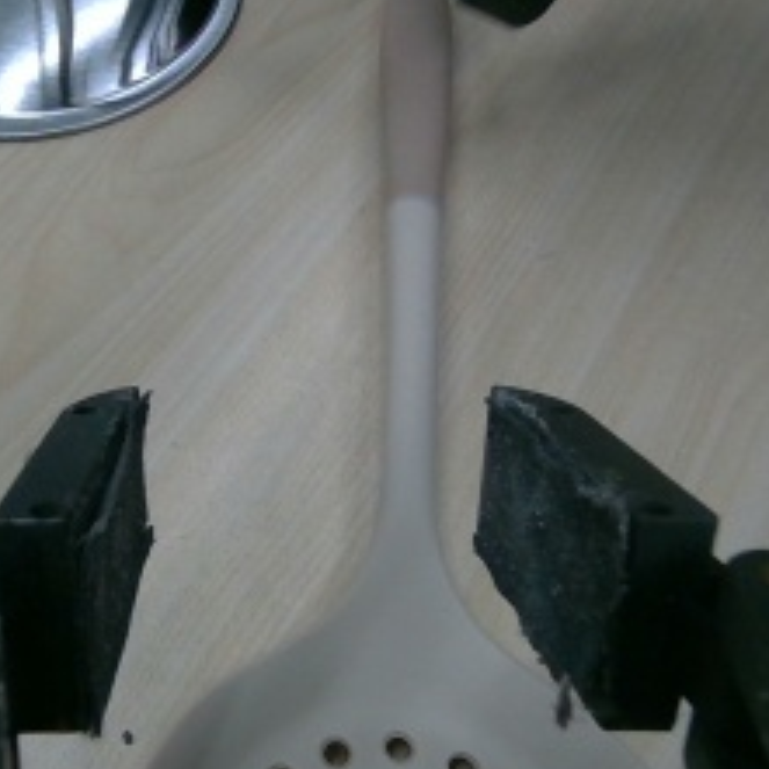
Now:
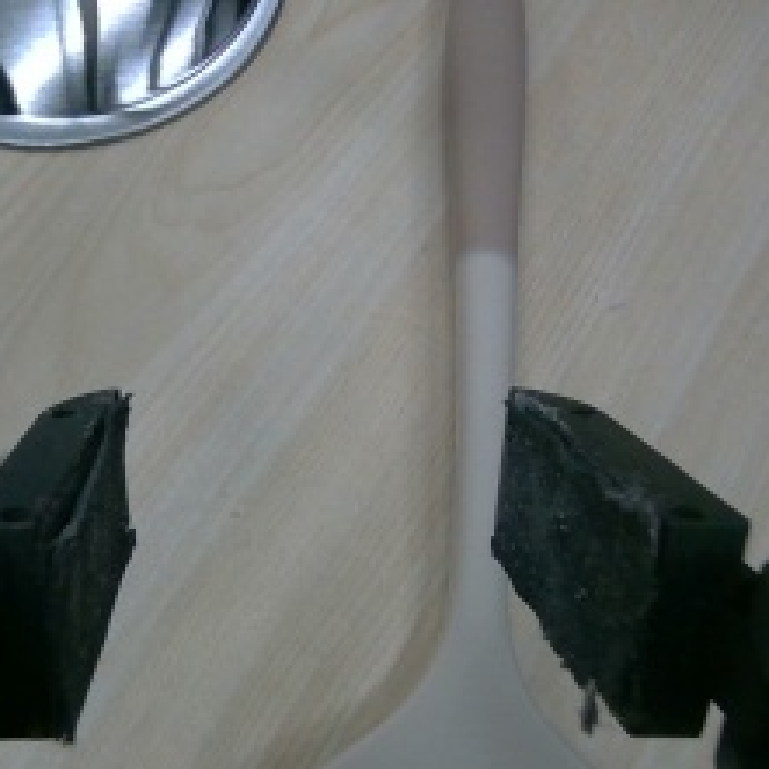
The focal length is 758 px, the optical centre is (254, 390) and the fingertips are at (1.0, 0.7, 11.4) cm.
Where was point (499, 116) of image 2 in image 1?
[428, 96]
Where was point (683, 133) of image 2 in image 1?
[604, 110]
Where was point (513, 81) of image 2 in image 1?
[441, 69]
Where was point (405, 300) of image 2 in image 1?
[343, 254]
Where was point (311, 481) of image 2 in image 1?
[249, 414]
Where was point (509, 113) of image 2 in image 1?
[438, 94]
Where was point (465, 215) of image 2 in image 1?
[397, 177]
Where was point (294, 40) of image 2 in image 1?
[246, 46]
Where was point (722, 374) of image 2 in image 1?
[649, 311]
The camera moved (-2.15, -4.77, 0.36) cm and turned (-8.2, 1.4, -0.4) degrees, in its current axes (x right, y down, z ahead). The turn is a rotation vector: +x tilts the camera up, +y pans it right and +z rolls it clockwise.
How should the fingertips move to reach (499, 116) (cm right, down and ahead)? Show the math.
In image 1: (428, 96)
Lens distortion: small
With the camera's turn undone = (428, 96) rotated by (8.2, -1.4, 0.4) degrees = (423, -34)
Parallax in y = -34 - 116 = -150 px
Pixels from centre = -34 - 390 = -424 px
Depth = (focal length * move down - pixels from centre * move ahead) / parallax = (758 * (-4.77) - (-424) * 0.36) / (-150) = (-3615.66 - (-152.64)) / (-150) = -3463.02 / (-150) = 23.1 cm
Right of the camera = (x - centre x) * depth / focal length = (499 - 254) * 23.1 / 758 = 7.5 cm
Down from the camera = (y - centre y) * depth / focal length = (116 - 390) * 23.1 / 758 = -8.4 cm
Offset = (right, down, depth) - fingertips = (7.5, -8.4, 23.1) - (1.0, 0.7, 11.4) = (6.5, -9.1, 11.7) cm
Between the fingers? no
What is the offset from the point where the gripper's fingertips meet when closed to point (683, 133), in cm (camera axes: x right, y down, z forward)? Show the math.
In image 1: (604, 110)
Lens distortion: small
With the camera's turn undone = (604, 110) rotated by (8.2, -1.4, 0.4) degrees = (606, -14)
Parallax in y = -14 - 133 = -147 px
Pixels from centre = -14 - 390 = -404 px
Depth = (focal length * move down - pixels from centre * move ahead) / parallax = (758 * (-4.77) - (-404) * 0.36) / (-147) = (-3615.66 - (-145.44)) / (-147) = -3470.22 / (-147) = 23.6 cm
Right of the camera ~ 13.5 cm
Down from the camera ~ -8.1 cm
Offset = (right, down, depth) - fingertips = (13.5, -8.1, 23.6) - (1.0, 0.7, 11.4) = (12.5, -8.8, 12.2) cm
Between the fingers? no
